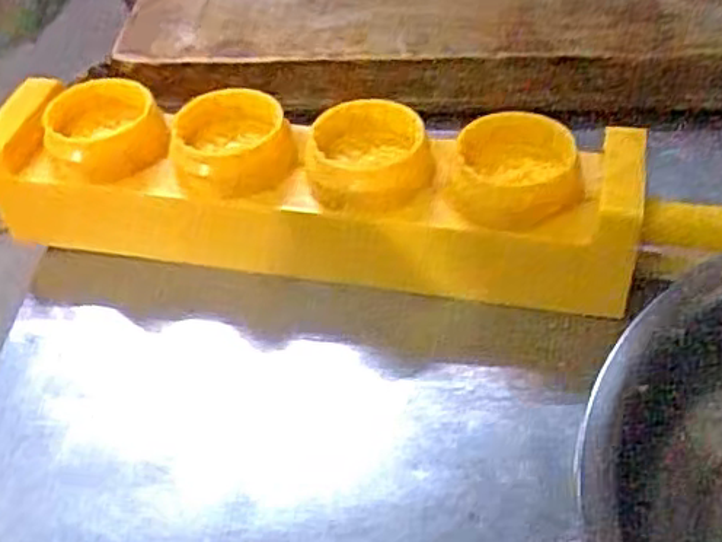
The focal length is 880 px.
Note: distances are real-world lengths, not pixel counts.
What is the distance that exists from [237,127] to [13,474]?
0.27 metres

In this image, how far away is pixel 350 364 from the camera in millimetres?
547

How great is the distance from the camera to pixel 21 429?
1.771 feet

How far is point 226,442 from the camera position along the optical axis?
524mm

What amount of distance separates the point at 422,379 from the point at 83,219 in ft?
0.89

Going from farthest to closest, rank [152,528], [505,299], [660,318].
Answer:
[505,299], [152,528], [660,318]

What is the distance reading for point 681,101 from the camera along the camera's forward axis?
2.296 ft

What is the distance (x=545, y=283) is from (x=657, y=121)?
0.771 feet

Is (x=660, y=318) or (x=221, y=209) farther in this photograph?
(x=221, y=209)

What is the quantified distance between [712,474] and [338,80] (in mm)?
455

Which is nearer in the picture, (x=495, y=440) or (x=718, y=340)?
(x=718, y=340)

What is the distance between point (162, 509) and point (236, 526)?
46 millimetres

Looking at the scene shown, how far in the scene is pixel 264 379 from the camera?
554 mm

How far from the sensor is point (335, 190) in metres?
0.55

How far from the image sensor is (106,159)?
59.6cm

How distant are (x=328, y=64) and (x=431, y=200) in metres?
0.25

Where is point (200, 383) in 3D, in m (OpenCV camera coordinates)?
(-0.102, 0.072, 0.557)

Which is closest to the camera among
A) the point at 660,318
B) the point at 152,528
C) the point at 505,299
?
the point at 660,318

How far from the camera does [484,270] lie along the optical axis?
0.56 meters

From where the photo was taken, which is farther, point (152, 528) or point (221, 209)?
point (221, 209)

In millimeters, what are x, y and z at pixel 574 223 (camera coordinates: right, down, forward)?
(128, -28, 524)

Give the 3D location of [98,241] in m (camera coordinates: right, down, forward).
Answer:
(-0.191, -0.022, 0.638)

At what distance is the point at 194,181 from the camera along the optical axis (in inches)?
22.43
